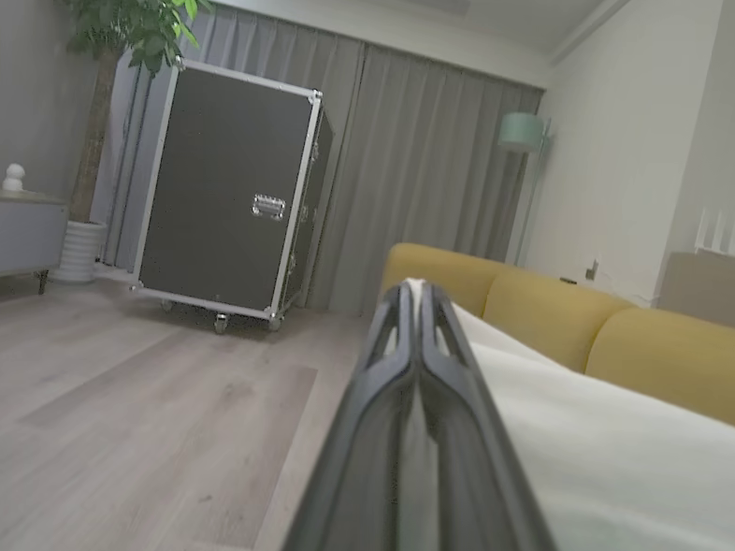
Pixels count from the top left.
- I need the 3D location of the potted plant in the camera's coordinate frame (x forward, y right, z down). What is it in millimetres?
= 2337, -1509, -1375
